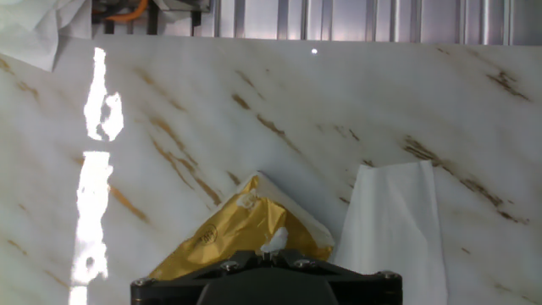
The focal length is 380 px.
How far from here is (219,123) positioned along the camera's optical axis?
0.344 meters

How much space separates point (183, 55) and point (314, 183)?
0.542 feet

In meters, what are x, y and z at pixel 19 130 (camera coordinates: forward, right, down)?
(0.350, -0.231, -0.017)

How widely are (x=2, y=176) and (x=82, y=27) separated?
154mm

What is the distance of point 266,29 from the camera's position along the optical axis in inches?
13.64

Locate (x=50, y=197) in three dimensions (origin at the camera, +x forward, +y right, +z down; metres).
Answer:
(0.348, -0.202, 0.044)

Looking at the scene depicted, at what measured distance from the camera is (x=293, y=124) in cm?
34.2

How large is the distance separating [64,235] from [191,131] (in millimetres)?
148

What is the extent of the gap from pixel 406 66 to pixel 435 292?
0.200 meters

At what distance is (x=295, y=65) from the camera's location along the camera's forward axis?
0.343m

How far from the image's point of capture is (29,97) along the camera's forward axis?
35.0cm

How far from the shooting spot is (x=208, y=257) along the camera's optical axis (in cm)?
30.5

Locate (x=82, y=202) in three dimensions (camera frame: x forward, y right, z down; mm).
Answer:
(347, -172, 49)

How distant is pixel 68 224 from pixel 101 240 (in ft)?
0.109

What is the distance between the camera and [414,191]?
0.334 m

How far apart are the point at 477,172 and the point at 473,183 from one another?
1.0 cm

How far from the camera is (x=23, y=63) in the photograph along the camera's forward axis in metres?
0.350

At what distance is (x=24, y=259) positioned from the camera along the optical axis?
34.8cm
